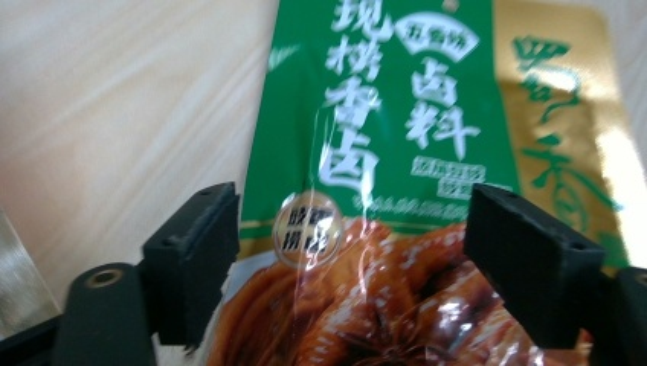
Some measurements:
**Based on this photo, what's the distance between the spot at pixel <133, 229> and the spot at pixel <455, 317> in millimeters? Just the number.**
111

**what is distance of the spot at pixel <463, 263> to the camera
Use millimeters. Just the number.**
100

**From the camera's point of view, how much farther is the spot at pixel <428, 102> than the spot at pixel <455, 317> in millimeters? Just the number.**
53

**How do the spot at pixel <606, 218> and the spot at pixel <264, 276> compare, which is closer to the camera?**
spot at pixel <264, 276>

